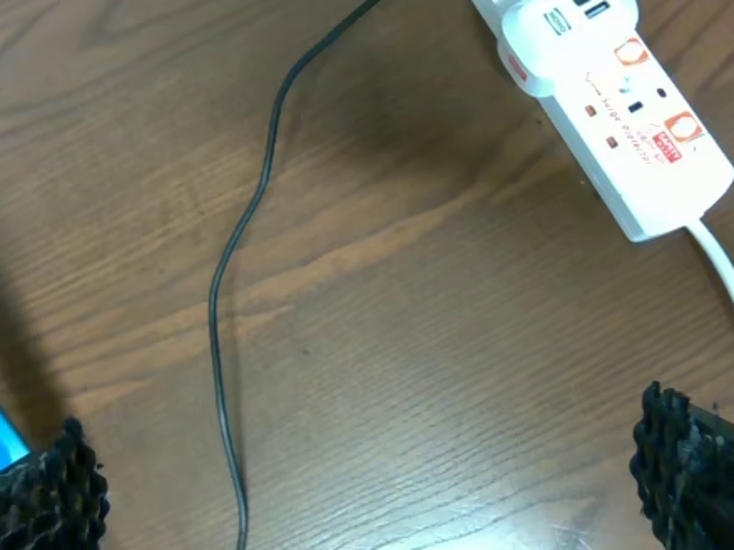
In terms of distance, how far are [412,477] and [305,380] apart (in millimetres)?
86

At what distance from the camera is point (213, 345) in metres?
0.347

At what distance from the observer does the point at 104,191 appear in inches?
14.53

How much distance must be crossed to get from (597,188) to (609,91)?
5.6 cm

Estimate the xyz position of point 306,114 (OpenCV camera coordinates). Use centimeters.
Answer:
(-4.1, -10.8, 36.2)

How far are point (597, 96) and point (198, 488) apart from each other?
1.107ft

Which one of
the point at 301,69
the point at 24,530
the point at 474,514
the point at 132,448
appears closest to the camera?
the point at 24,530

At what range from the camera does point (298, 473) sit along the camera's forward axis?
1.086 ft

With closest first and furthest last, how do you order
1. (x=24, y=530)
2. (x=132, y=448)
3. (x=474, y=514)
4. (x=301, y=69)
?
(x=24, y=530) → (x=474, y=514) → (x=132, y=448) → (x=301, y=69)

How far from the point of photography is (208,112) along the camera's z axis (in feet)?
1.211

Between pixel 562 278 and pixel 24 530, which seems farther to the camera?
pixel 562 278

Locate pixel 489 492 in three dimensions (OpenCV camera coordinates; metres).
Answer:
(0.071, 0.127, 0.319)

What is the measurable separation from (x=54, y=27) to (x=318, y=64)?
0.206 metres

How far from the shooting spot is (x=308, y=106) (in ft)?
1.189

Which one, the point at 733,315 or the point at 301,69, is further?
the point at 301,69

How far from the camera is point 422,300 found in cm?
33.8

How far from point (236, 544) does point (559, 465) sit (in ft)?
0.651

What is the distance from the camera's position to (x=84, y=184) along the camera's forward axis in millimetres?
372

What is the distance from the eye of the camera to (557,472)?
317mm

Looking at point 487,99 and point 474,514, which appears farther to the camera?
point 487,99

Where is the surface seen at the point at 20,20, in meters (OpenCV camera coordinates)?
(-0.261, -0.192, 0.395)

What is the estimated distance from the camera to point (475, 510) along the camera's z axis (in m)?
0.318

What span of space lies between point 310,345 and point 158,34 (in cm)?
24.9
